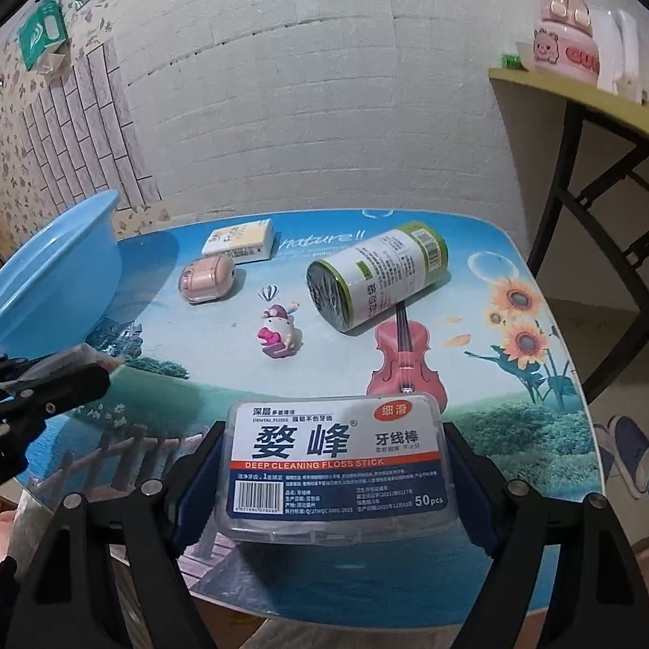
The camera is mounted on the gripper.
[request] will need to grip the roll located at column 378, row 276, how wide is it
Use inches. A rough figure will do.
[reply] about 2 in
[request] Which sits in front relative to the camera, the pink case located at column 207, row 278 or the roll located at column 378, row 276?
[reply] the roll
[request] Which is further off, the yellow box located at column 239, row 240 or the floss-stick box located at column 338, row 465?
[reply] the yellow box
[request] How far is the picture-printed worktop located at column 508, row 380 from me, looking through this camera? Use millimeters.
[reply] about 167 mm
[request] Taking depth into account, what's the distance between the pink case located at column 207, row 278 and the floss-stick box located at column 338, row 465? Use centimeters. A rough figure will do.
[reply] about 19 cm
